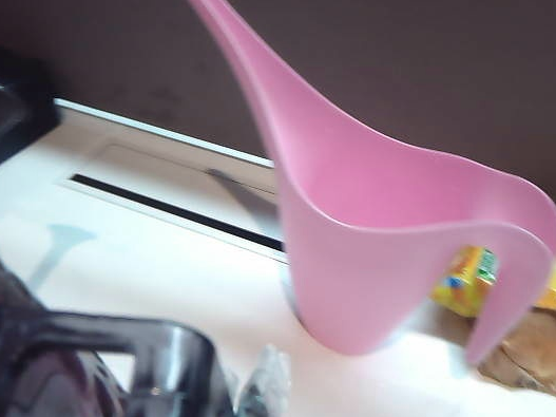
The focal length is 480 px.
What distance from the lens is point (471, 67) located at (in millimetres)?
469

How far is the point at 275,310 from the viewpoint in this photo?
0.491 meters

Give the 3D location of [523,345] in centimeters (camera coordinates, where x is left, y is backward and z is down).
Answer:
(-23.2, -45.4, 13.0)

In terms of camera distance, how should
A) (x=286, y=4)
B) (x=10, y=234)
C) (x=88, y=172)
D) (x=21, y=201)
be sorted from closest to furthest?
(x=286, y=4)
(x=10, y=234)
(x=21, y=201)
(x=88, y=172)

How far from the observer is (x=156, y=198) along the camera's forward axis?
23.90 inches

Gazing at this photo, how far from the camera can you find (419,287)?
0.360 m

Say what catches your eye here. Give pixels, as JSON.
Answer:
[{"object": "cup", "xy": [64, 390]}]

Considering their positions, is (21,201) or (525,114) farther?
(21,201)

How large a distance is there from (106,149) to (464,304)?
507 mm

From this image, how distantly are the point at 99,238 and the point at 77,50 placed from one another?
0.276 metres

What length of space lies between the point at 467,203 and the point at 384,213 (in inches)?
2.92

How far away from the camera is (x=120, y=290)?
499 millimetres

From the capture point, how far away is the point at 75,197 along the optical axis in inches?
23.68

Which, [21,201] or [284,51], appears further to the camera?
[21,201]

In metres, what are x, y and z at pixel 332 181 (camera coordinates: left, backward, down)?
(-0.048, -0.415, -0.024)

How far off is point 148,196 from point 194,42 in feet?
0.648

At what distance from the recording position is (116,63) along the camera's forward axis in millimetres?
644

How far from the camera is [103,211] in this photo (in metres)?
0.586
